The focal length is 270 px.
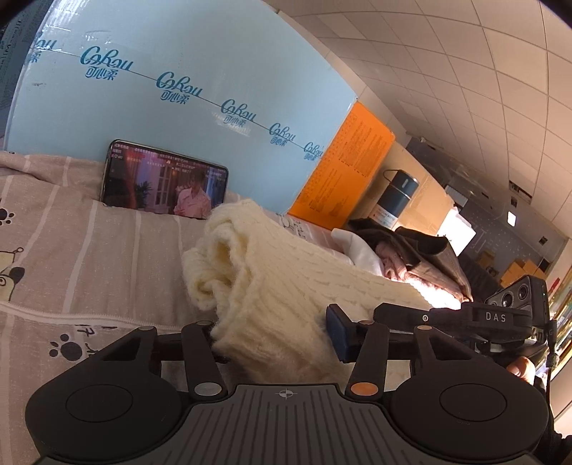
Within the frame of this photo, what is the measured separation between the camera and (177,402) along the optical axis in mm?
51

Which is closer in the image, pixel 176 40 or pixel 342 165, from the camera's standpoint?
pixel 176 40

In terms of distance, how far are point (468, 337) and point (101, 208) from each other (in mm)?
310

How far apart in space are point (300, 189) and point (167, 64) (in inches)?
12.53

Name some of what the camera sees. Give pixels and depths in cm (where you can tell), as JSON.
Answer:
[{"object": "grey striped bedsheet", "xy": [72, 243], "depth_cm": 14.8}, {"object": "large light-blue box", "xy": [179, 89], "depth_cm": 22.4}, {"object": "orange box", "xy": [343, 168], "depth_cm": 55.5}, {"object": "phone", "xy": [164, 181], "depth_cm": 26.2}, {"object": "folded cream knit sweater", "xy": [286, 286]}, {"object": "dark flask", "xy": [397, 197], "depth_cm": 57.9}]

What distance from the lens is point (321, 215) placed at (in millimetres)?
601

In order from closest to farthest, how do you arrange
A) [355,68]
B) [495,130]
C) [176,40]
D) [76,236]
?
[76,236]
[176,40]
[495,130]
[355,68]

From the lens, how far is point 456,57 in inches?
70.85

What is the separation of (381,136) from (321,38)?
4.065 metres

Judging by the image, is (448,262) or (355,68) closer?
(448,262)

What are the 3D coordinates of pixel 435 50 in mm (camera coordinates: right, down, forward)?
(1574, -2082, 1933)

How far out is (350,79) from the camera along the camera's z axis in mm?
4076

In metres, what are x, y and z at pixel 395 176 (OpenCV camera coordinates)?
(0.256, -0.163, 0.581)

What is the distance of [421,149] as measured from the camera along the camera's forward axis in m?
5.386

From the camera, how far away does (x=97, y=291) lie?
0.136 m

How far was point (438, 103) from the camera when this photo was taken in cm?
313.1

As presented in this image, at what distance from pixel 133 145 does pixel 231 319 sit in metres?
0.224

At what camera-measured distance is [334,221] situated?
62.7 centimetres
